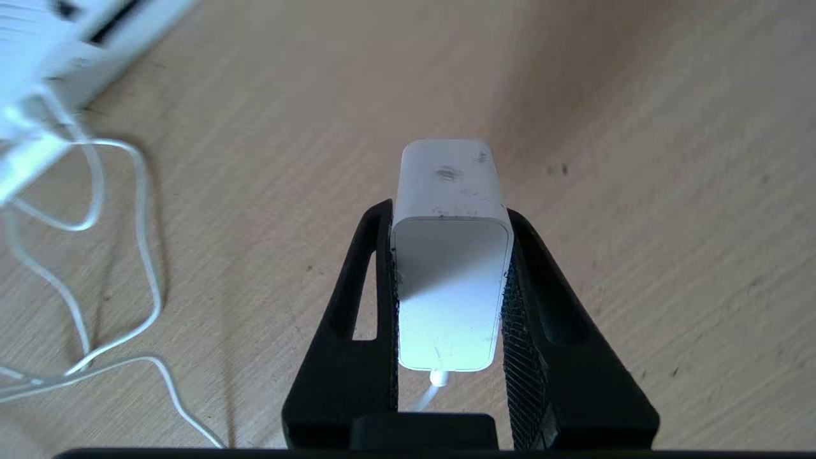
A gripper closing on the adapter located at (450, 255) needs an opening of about 2.9cm.
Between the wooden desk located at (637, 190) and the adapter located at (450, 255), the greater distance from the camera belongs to the wooden desk.
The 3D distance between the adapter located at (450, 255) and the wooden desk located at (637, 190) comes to 12.8cm.
